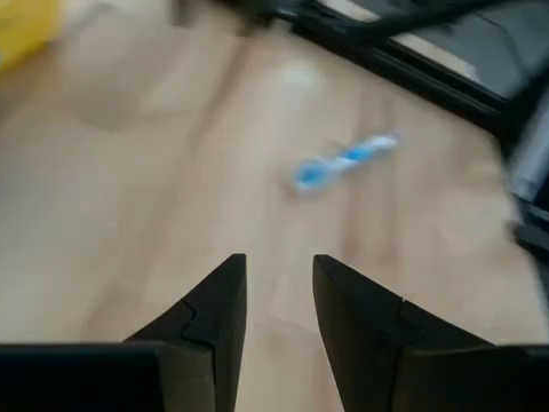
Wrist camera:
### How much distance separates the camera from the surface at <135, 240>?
Roughly 21.9 cm.

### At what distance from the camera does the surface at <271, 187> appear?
28.9 cm from the camera.

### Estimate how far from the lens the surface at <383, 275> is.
The depth is 28.4 cm.

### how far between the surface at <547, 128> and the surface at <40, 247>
It's about 51.0 cm.

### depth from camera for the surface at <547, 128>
43.7 cm or so.

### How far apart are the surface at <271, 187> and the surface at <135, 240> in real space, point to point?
I'd say 11.4 cm.

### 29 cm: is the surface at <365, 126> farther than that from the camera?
Yep.

